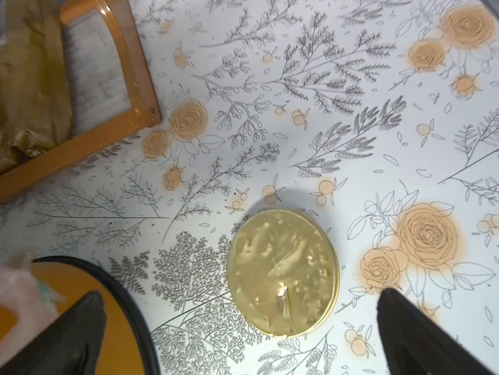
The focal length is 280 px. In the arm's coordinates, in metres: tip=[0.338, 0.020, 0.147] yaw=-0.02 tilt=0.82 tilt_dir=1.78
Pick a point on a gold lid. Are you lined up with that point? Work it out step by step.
Gold lid: pixel (283, 273)
Going straight down, the gripper lands at: (279, 274)
Error right in the image ~ 0.004 m
Error up in the image ~ 0.001 m
Image right, in the arm's axes = (cos(yaw), sin(yaw)) = (cos(-0.02), sin(-0.02)) = (1.000, -0.020)
Image up, in the arm's axes = (-sin(yaw), cos(yaw)) = (0.020, 1.000)
Move = error right * image right + error up * image up = 0.004 * (1.000, -0.020) + 0.001 * (0.020, 1.000) = (0.004, 0.001) m
Goal = tip + move = (0.338, 0.020) + (0.004, 0.001) = (0.342, 0.021) m
Length of the move = sqrt(0.004**2 + 0.001**2) = 0.004 m
Lined up (within 0.02 m)? 0.004 < 0.02, so yes
